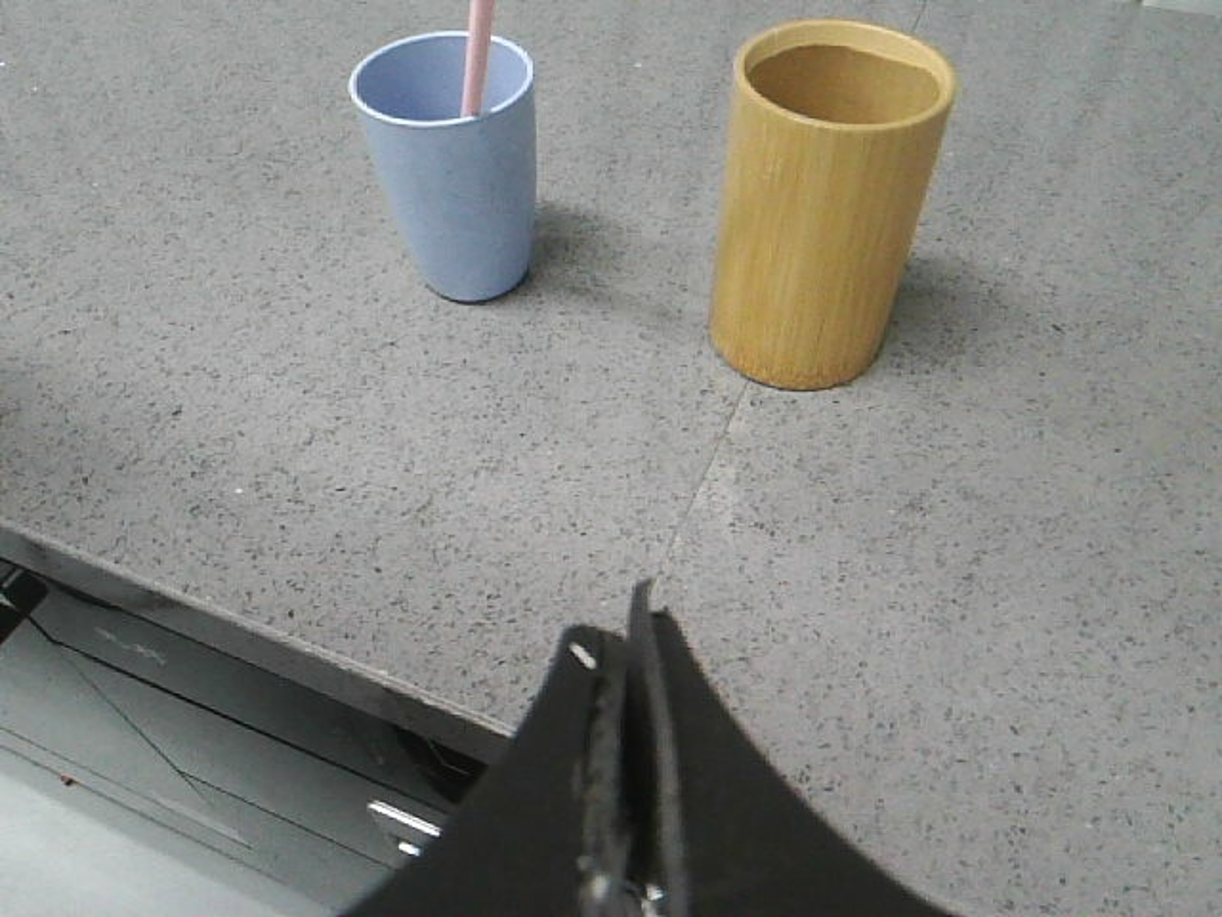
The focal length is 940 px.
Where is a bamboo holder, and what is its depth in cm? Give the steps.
Position in the image: (842, 104)
Edges: (726, 177), (913, 232)
Span in the image = sqrt((913 - 726)^2 + (232 - 177)^2) = 195 px
Physical span ≈ 7.7 cm
Depth = focal length * physical span / span in the image = 940 * 7.7 / 195 = 37.1 cm
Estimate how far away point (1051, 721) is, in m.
0.32
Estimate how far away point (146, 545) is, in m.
0.38
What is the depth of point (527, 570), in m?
0.37
